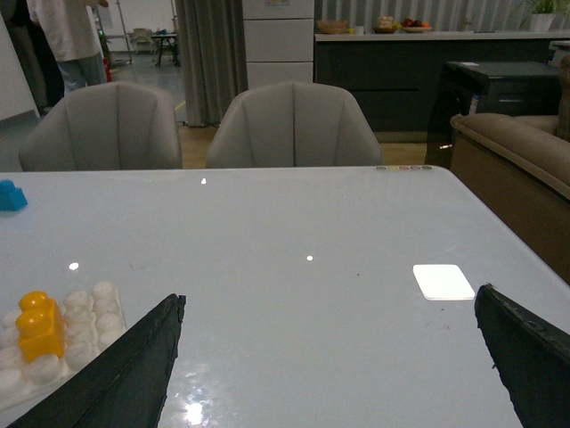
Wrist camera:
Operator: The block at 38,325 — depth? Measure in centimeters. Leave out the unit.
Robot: 35.9
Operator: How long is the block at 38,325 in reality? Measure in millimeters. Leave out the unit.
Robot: 69
